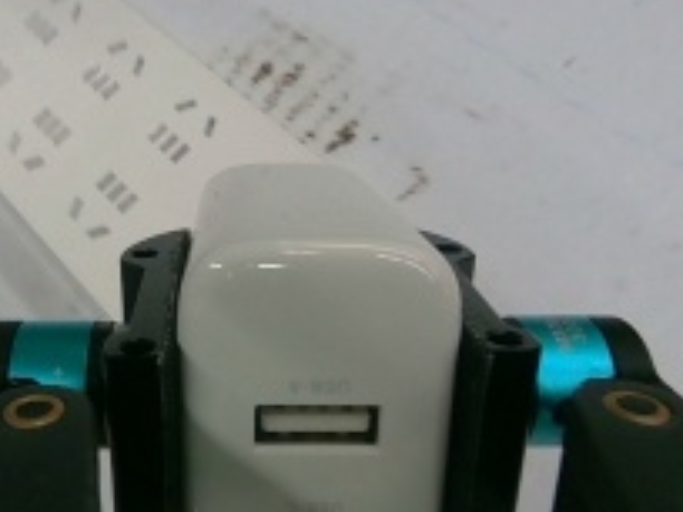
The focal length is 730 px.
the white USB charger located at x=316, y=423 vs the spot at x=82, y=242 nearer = white USB charger located at x=316, y=423
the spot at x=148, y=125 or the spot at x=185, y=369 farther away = spot at x=148, y=125
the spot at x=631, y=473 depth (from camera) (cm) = 6.7
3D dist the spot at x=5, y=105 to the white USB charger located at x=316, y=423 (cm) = 23.7
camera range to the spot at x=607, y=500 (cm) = 6.7
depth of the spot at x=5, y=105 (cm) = 26.4
